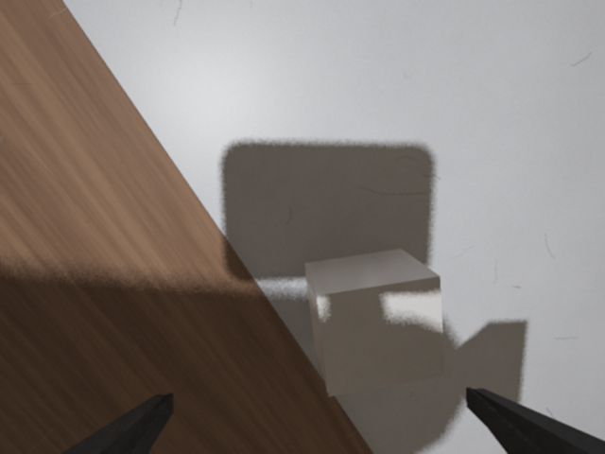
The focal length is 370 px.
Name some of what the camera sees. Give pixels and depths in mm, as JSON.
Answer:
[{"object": "block", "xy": [375, 321], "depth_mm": 109}]

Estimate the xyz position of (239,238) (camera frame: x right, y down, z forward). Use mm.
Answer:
(-22, 4, 131)

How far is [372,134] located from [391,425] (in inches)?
4.60

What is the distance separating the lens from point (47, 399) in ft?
0.44

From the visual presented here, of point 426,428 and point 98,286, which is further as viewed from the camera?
point 426,428

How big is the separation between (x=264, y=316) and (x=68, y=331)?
0.224 ft

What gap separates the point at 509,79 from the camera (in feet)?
0.43

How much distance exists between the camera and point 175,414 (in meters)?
0.14

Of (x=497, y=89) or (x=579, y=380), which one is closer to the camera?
(x=497, y=89)

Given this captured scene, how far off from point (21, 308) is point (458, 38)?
0.571 ft

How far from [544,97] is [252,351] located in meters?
0.14

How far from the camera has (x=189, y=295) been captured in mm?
132

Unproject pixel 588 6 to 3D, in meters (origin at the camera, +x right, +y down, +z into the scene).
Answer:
(0.098, -0.076, 0.128)

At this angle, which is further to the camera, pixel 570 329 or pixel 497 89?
pixel 570 329

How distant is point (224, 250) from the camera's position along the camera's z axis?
13.1cm

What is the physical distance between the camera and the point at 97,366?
13.4 cm

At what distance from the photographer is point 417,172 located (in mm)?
133

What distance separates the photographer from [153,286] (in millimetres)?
130
